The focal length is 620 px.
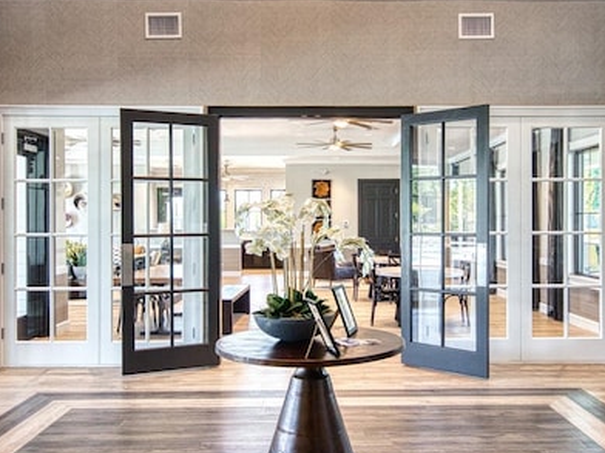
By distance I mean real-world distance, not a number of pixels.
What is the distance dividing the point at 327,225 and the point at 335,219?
12172 mm

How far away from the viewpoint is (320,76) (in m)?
5.47

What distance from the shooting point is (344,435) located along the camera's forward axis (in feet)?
9.40

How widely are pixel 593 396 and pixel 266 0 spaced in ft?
13.6

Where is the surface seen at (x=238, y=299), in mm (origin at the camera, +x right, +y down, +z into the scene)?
(-799, 916, 7711)

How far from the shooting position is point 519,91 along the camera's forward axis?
5461 mm

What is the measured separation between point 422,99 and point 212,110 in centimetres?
186

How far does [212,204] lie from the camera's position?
17.8 ft

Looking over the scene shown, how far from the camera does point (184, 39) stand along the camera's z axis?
17.9 ft

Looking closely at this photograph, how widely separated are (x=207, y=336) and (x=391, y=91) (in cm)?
270

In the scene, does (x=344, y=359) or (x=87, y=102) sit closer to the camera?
(x=344, y=359)

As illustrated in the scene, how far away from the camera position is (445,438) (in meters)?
3.56

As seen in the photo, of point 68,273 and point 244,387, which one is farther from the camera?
point 68,273

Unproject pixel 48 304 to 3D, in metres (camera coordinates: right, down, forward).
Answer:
(-2.24, 0.69, 5.48)

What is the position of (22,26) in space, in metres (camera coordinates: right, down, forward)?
(-2.43, -1.73, 5.42)

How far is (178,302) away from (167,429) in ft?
5.53

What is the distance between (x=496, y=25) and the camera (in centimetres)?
545

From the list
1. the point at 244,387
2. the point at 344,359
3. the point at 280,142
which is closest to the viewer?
the point at 344,359

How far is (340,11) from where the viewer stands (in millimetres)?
5454

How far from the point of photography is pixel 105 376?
5111mm

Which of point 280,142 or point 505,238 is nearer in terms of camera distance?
point 505,238

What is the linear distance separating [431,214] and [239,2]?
2499 millimetres

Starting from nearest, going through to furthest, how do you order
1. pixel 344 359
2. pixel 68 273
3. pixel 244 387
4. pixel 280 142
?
1. pixel 344 359
2. pixel 244 387
3. pixel 68 273
4. pixel 280 142
